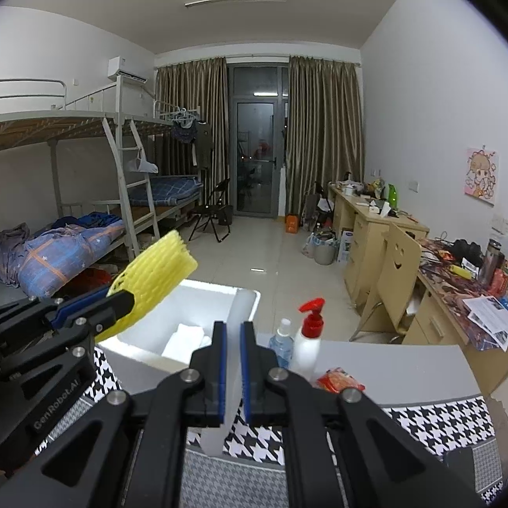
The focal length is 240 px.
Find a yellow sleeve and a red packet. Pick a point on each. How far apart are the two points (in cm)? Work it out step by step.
Yellow sleeve: at (154, 270), depth: about 16.3 cm
Red packet: at (340, 381), depth: about 35.1 cm
Offset in the image plane: about 31.1 cm
Depth offset = 35.1 - 16.3 = 18.8 cm
Distance = sqrt(offset in the image plane^2 + depth offset^2) = sqrt(31.1^2 + 18.8^2) = 36.3 cm
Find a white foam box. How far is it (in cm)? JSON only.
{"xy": [220, 293], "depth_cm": 36.2}
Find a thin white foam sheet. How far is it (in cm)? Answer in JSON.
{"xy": [239, 313], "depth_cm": 13.0}
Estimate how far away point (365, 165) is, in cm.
289.8
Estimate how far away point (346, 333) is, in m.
1.516
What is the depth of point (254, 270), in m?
2.317
